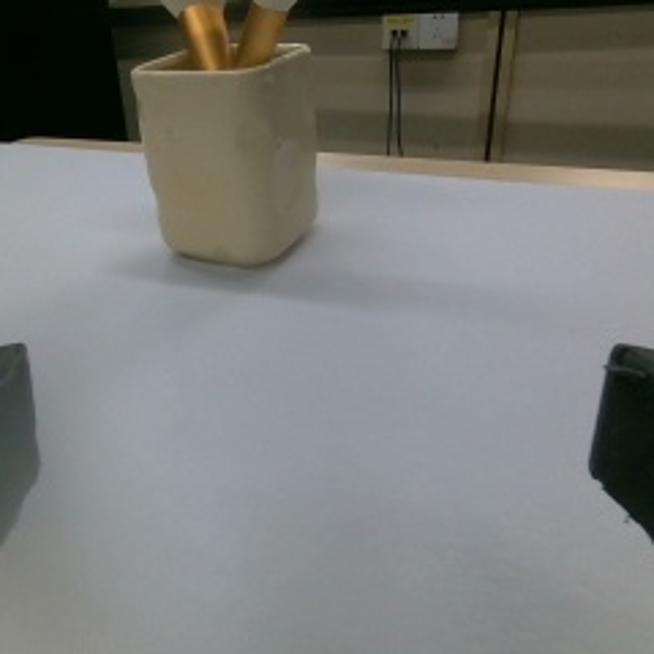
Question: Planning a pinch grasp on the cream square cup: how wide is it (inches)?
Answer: 3.7 inches

